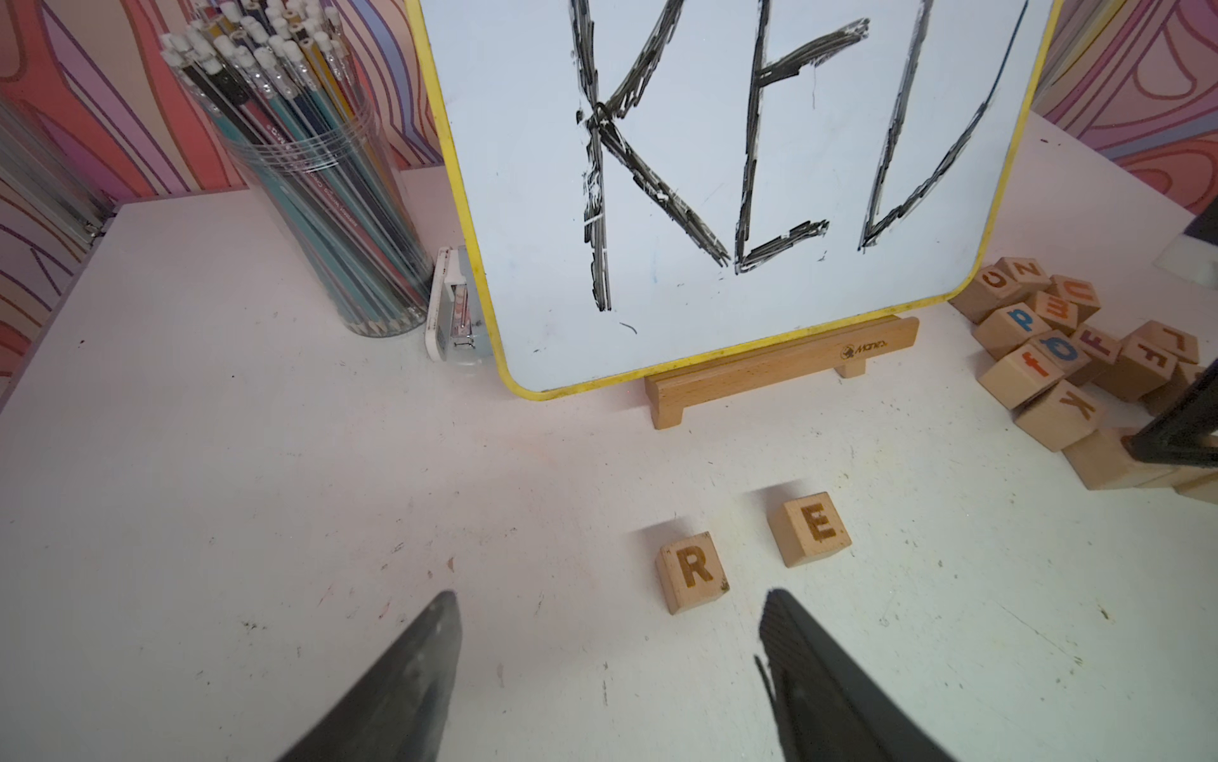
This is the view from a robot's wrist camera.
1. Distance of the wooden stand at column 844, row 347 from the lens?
27.7 cm
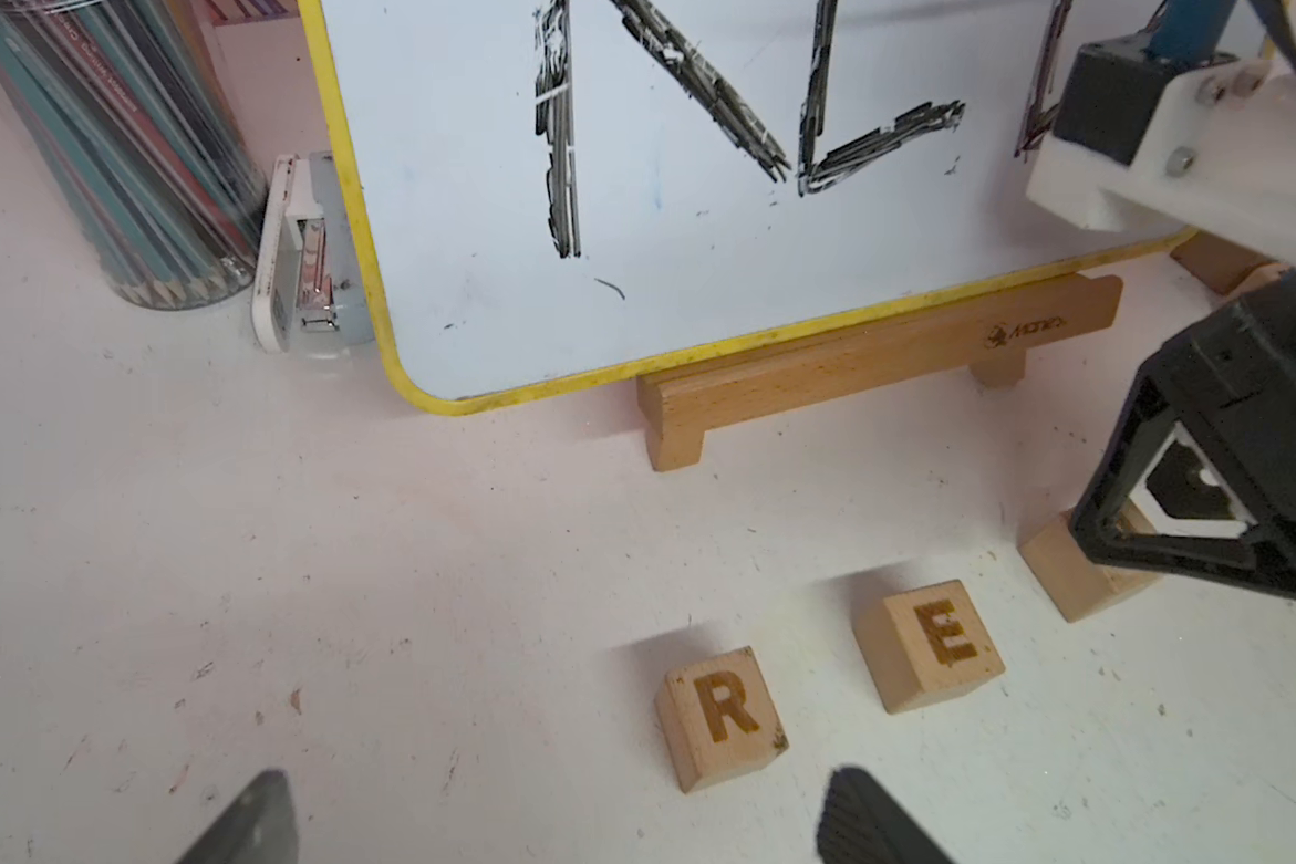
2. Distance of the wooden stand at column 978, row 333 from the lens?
27.7 cm
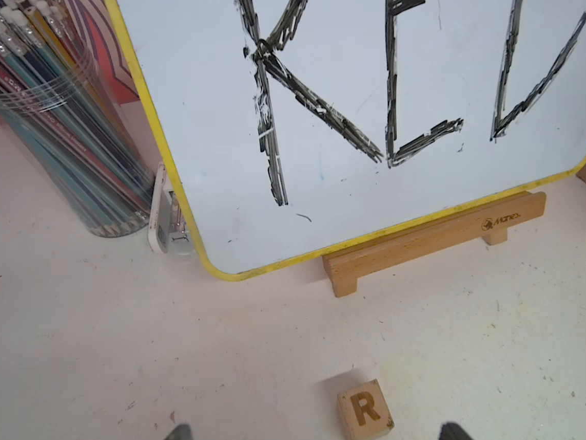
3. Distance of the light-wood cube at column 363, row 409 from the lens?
22.5 cm
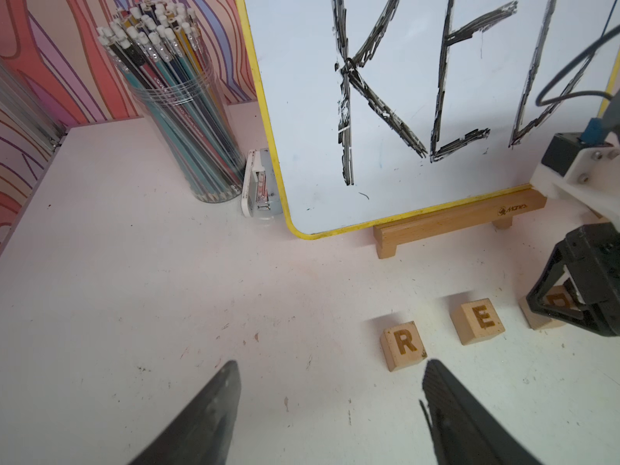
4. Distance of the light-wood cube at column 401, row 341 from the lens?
22.5 cm
